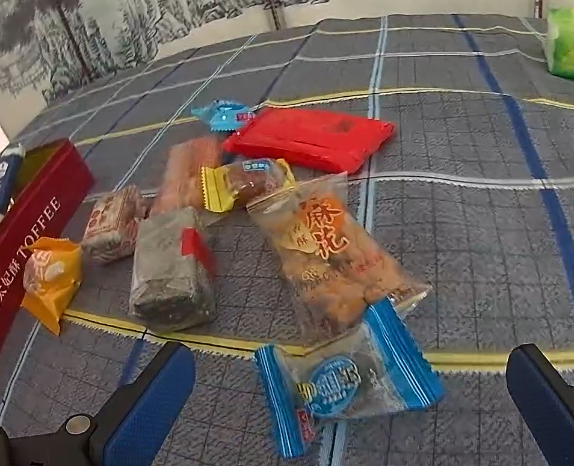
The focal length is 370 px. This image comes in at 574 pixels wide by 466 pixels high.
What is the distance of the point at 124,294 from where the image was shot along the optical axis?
0.666 ft

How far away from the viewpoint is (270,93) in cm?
33.7

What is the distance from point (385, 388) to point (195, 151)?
0.205m

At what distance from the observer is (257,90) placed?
1.169ft

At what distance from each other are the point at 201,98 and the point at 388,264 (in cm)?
31.5

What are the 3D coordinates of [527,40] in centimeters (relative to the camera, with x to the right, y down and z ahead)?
(27.4, -23.5, 32.7)

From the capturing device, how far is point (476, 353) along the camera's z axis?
0.410 ft

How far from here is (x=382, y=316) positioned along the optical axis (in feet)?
0.422

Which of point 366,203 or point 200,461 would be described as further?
point 366,203

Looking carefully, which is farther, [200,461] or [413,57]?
[413,57]

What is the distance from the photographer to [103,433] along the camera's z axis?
6.6cm

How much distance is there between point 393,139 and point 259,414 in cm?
18.8

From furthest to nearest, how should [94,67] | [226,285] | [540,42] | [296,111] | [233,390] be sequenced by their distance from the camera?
[94,67], [540,42], [296,111], [226,285], [233,390]

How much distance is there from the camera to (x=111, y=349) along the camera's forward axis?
0.178 meters

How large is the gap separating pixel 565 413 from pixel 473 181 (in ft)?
0.514

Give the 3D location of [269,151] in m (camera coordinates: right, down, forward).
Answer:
(-0.012, -0.055, 0.248)

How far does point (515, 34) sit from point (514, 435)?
17.78 inches

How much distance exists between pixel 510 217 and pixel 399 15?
0.435 m

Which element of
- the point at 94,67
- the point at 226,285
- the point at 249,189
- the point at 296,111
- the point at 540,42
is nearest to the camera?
the point at 226,285

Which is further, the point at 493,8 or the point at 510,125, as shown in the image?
the point at 493,8

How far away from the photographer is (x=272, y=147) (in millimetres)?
245

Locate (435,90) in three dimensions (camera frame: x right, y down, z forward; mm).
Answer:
(119, -120, 272)

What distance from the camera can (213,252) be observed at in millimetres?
204
